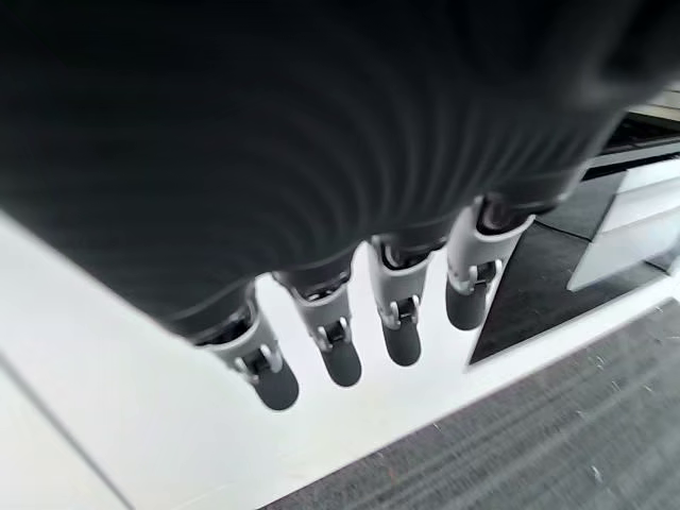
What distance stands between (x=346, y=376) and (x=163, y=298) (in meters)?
0.089

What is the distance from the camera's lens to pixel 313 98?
47mm

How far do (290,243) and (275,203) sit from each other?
10 mm

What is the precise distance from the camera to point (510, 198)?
0.080 m

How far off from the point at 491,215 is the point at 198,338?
0.081 metres

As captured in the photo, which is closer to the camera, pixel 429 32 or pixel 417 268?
pixel 429 32

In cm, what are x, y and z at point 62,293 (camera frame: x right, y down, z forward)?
(-22.7, 1.3, 26.3)

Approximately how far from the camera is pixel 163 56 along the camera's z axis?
4.0cm

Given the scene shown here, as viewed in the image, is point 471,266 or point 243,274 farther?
point 471,266

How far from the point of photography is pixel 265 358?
98mm

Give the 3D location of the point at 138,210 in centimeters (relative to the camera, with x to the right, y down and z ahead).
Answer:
(-3.2, -1.0, 5.1)

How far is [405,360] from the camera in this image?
5.79 inches

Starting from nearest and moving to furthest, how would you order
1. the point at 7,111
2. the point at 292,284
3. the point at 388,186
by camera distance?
the point at 7,111 → the point at 388,186 → the point at 292,284

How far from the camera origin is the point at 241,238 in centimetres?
6.0

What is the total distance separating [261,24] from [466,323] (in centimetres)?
11.7

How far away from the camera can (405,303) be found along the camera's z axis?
0.121 m

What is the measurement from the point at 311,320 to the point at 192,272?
50 mm

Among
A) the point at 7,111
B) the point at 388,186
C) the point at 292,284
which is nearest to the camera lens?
the point at 7,111

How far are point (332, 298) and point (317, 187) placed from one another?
4.7 cm

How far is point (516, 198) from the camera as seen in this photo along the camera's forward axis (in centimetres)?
7.9

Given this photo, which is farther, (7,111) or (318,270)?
(318,270)

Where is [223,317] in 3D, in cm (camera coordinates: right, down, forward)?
(-2.9, 0.9, 7.7)

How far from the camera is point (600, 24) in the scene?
44 mm
